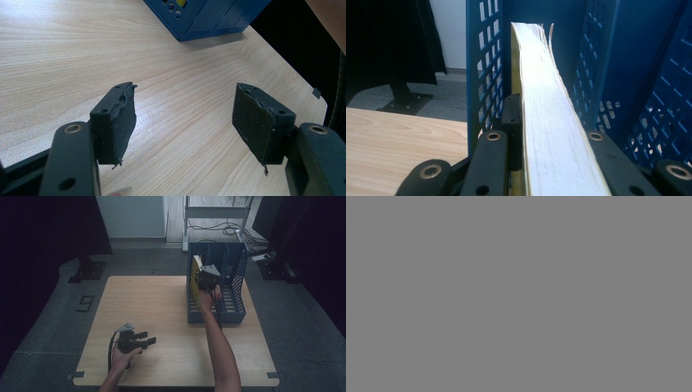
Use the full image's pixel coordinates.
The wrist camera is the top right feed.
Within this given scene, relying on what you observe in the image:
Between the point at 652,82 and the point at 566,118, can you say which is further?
the point at 652,82

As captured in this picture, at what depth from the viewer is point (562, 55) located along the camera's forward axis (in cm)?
19.2

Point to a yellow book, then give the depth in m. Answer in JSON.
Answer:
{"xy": [542, 102], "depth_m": 0.082}

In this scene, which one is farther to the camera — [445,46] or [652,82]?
[445,46]

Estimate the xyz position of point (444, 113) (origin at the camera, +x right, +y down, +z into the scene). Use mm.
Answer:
(-601, 126, 1438)

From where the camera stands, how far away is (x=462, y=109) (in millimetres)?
1475

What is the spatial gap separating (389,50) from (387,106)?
1.641 ft

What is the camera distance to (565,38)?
0.182 meters

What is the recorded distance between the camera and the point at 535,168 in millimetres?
57

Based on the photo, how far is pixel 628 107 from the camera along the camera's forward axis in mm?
221

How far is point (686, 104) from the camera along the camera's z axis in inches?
5.59

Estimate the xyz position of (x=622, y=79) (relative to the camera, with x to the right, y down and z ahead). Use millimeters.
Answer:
(120, -22, 202)

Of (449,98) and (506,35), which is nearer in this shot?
(506,35)

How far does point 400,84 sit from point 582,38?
1.599 meters

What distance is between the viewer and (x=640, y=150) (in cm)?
19.9

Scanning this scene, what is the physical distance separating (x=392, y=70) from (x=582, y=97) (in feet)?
5.101

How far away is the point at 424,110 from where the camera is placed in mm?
1471

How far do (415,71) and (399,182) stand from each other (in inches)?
51.63
